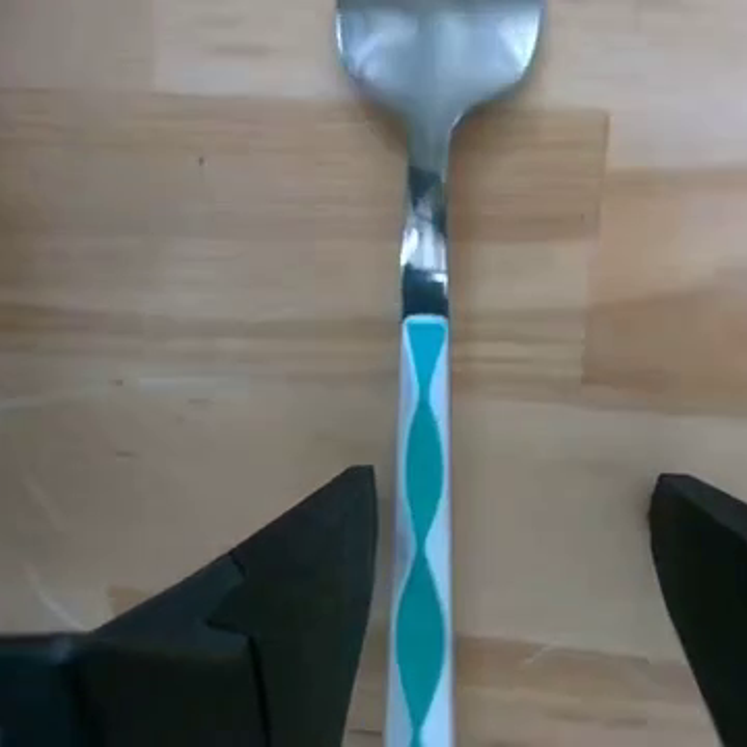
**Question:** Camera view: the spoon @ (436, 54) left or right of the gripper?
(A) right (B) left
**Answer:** (B) left

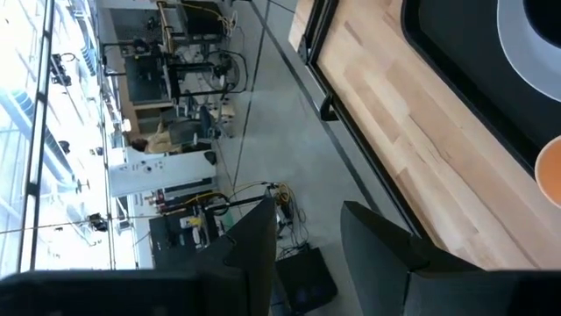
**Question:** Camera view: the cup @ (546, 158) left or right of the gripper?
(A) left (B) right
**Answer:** (B) right

